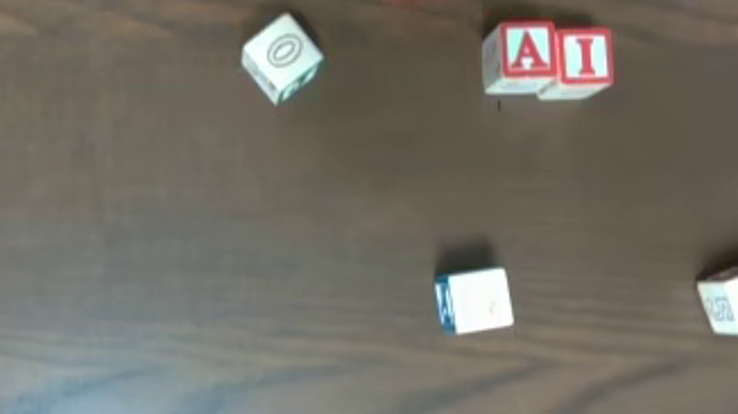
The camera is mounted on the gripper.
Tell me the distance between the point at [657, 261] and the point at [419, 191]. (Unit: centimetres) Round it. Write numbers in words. Fourteen centimetres
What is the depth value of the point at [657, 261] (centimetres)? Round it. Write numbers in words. Forty-four centimetres
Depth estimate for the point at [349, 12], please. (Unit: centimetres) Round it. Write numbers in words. Forty-two centimetres
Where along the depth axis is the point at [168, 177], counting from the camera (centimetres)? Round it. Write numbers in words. Thirty-nine centimetres
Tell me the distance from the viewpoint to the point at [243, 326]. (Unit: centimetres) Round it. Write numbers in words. Thirty-nine centimetres
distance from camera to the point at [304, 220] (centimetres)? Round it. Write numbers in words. Forty centimetres
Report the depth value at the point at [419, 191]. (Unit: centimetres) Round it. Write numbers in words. Forty-two centimetres
